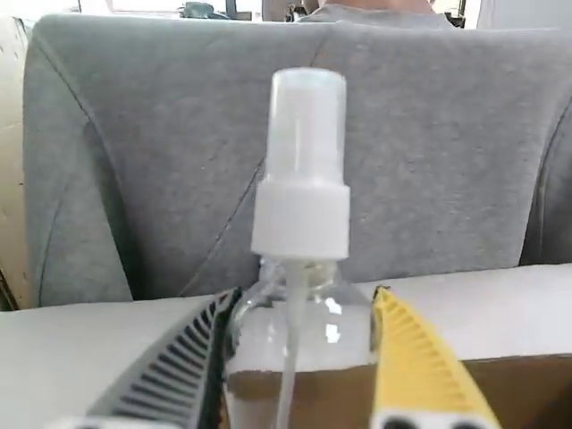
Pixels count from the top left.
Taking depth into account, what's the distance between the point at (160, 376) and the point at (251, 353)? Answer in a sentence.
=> Between the point at (160, 376) and the point at (251, 353), the distance is 2.5 cm.
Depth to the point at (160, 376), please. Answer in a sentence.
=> The point at (160, 376) sits 8.5 cm from the camera.
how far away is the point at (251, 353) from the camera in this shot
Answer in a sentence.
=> From where the picture was taken, the point at (251, 353) is about 10.3 cm away.
